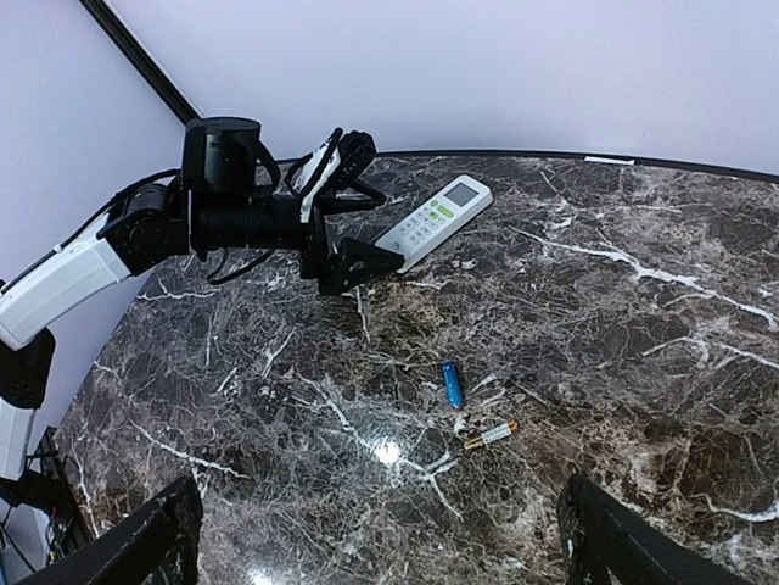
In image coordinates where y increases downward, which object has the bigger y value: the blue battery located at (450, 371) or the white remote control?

the blue battery

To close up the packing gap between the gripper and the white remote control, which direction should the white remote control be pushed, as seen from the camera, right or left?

left

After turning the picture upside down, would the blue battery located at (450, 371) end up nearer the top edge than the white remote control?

yes

